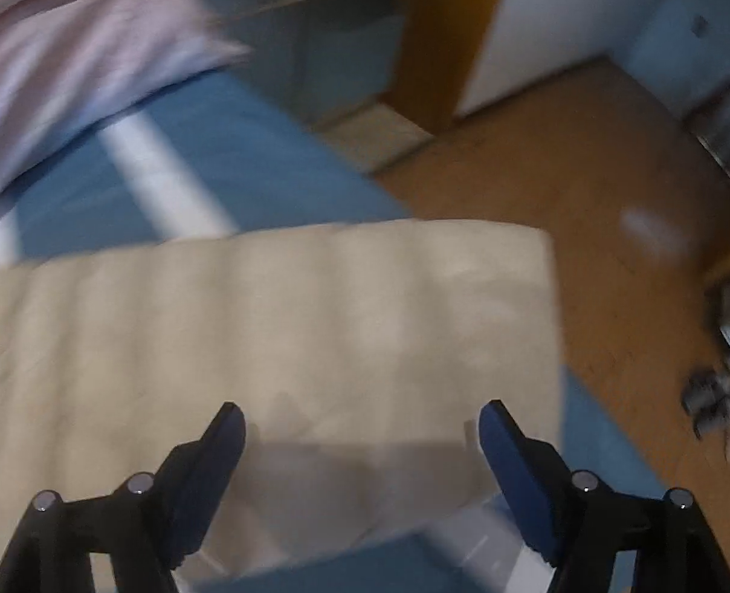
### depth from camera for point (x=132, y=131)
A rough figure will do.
20 centimeters.

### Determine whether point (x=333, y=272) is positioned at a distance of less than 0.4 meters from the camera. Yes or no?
Yes.

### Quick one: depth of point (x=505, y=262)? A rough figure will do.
17 centimeters.

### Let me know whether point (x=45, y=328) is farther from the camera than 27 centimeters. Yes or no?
No.

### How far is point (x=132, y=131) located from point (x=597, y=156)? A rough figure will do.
164 centimeters.

